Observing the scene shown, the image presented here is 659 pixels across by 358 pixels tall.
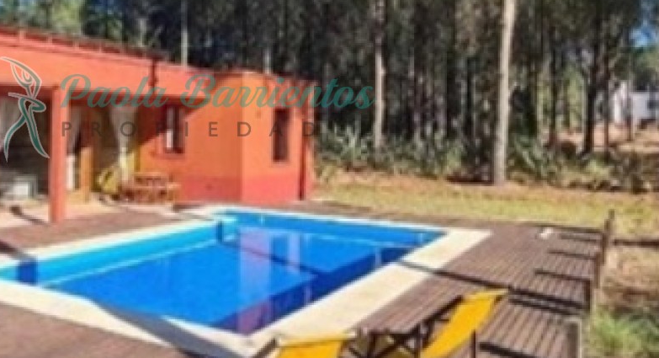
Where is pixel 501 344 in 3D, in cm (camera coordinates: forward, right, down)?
(684, 135, 133)

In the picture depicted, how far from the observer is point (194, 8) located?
1163 inches

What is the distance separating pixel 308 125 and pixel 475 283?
9.47m

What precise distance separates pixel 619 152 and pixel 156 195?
19488mm

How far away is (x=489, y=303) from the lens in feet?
17.8

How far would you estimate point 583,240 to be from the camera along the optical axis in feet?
42.1

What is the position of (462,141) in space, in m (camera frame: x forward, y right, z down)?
(23.38, 3.69, -1.13)

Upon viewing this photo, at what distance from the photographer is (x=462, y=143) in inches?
905

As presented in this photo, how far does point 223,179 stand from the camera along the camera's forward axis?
1618cm

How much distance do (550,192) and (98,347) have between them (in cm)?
1520

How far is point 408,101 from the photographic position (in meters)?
30.2

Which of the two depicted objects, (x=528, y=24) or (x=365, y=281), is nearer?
(x=365, y=281)

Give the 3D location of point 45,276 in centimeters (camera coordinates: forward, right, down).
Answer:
(940, -352, 124)

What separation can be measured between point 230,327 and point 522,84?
28.9m

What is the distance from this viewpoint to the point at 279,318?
26.8 ft

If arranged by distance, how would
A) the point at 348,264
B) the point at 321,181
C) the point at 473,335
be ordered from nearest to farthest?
1. the point at 473,335
2. the point at 348,264
3. the point at 321,181

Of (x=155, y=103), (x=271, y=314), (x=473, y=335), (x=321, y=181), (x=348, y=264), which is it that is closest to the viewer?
(x=473, y=335)

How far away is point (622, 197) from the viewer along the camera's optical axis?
19.1 metres

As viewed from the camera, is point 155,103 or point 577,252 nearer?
point 577,252

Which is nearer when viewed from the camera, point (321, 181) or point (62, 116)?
point (62, 116)

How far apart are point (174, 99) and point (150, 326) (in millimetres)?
9573

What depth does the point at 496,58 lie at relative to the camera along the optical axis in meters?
29.2

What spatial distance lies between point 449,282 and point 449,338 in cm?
408
